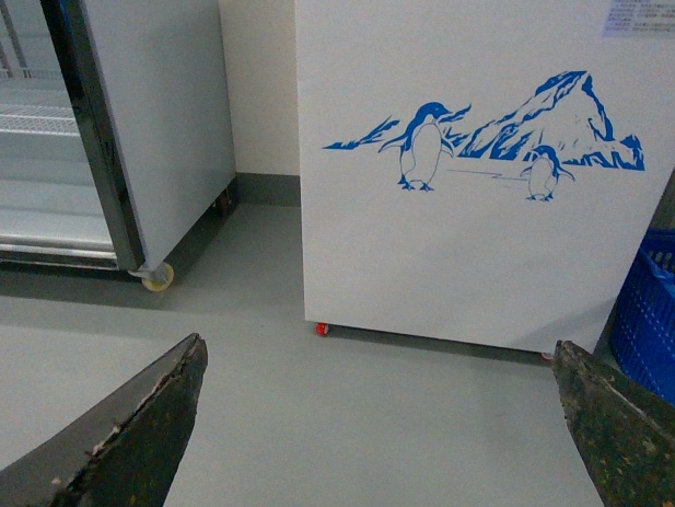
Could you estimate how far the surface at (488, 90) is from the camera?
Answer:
542 mm
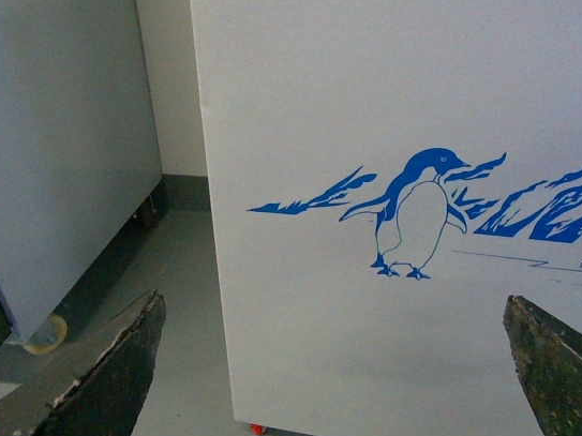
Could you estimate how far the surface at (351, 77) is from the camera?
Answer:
323 mm
